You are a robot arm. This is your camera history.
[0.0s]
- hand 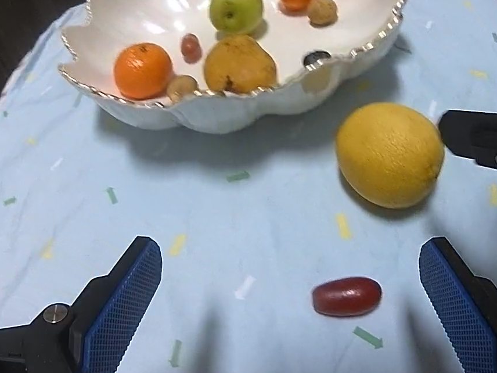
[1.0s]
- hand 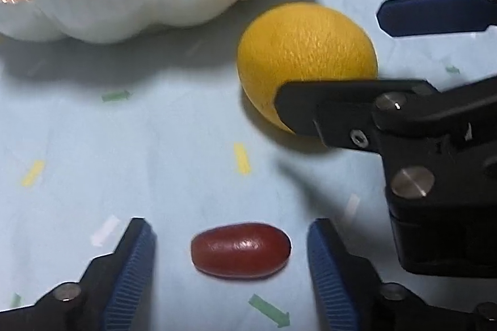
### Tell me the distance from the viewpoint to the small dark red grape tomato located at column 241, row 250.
approximately 10.9 centimetres

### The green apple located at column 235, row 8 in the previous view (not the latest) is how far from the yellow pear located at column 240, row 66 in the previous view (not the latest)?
approximately 8.3 centimetres

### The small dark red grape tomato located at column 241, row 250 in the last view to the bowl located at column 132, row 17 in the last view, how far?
approximately 11.2 centimetres

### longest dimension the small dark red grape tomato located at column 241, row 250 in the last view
approximately 3.4 centimetres

